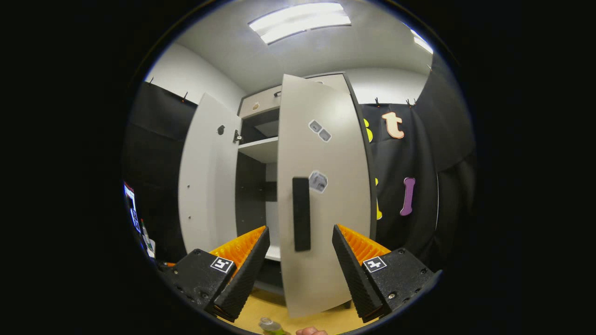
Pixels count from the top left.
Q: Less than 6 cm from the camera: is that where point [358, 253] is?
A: No.
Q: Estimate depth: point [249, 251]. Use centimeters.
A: 9.3 cm.
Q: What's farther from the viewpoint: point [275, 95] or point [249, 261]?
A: Point [275, 95].
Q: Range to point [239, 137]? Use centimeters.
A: 56.9 cm.
